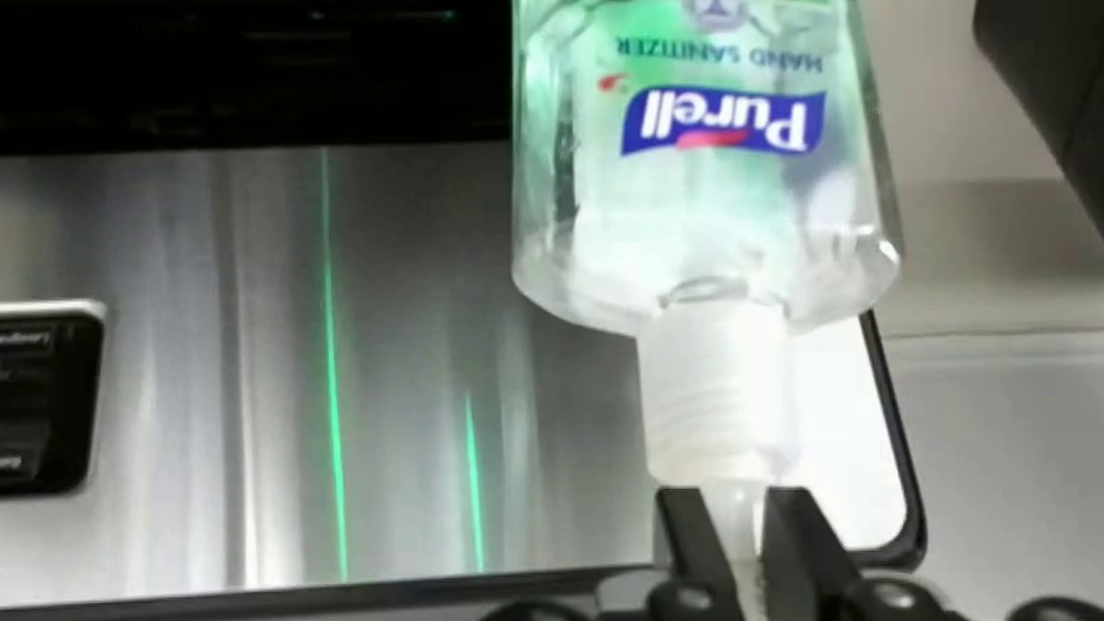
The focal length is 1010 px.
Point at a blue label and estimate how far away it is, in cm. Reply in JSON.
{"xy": [680, 114], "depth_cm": 17.8}
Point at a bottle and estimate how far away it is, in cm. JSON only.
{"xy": [705, 220], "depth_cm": 17.9}
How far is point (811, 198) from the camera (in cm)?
18.1
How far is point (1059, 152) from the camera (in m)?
0.438
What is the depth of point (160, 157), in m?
0.373
